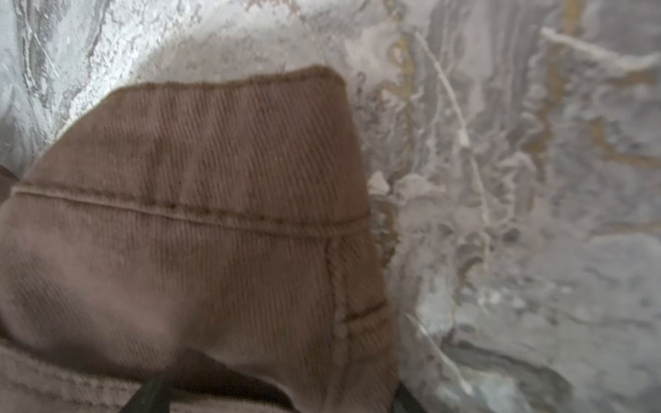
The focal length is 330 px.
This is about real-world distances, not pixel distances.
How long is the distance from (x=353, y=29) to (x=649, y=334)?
8.2cm

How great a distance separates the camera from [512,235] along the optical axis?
78mm

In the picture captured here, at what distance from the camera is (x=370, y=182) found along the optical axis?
0.289 feet

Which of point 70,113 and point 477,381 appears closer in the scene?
point 477,381

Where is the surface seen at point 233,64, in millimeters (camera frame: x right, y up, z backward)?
(-30, 41, -97)

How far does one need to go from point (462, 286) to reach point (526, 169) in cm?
2.8

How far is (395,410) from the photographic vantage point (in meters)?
0.086

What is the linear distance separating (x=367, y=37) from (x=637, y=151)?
5.4 centimetres

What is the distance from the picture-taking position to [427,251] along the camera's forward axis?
8.6cm

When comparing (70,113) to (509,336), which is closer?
(509,336)

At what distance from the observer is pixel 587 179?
0.234 feet

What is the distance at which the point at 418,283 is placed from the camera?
0.089 m

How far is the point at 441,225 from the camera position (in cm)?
8.3

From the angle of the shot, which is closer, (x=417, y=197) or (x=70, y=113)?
(x=417, y=197)

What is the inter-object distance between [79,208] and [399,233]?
85mm

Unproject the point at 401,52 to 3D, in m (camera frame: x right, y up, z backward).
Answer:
(0.015, 0.033, -0.078)

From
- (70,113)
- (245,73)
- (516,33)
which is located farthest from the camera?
(70,113)

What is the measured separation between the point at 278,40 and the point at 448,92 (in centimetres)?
4.6

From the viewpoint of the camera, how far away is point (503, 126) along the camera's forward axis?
0.244 ft

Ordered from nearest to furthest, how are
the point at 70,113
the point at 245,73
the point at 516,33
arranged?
the point at 516,33
the point at 245,73
the point at 70,113

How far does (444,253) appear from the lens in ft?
0.278

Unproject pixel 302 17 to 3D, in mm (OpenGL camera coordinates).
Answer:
(-8, 46, -85)

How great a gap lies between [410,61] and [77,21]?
14.2 cm
